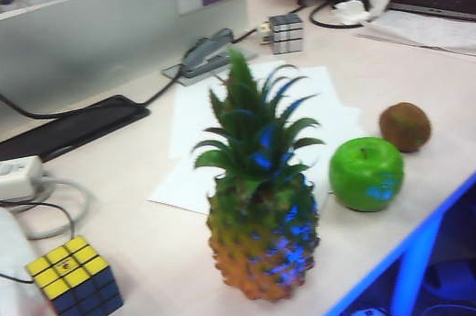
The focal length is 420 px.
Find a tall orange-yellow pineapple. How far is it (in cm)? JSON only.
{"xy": [263, 222], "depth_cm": 33.0}
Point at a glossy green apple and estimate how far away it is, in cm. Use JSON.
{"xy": [366, 173], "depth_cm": 43.6}
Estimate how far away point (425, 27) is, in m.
0.873
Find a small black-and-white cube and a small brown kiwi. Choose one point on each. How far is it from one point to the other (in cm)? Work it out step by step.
Small black-and-white cube: at (286, 33), depth ≈ 83.0 cm
Small brown kiwi: at (404, 128), depth ≈ 53.0 cm
Offset in the image plane ≈ 25.8 cm
Depth offset = 83.0 - 53.0 = 30.0 cm
Total distance = √(offset in the image plane² + depth offset²) = √(25.8² + 30.0²) = 39.6 cm
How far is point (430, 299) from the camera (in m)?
1.153
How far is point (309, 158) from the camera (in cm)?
56.6
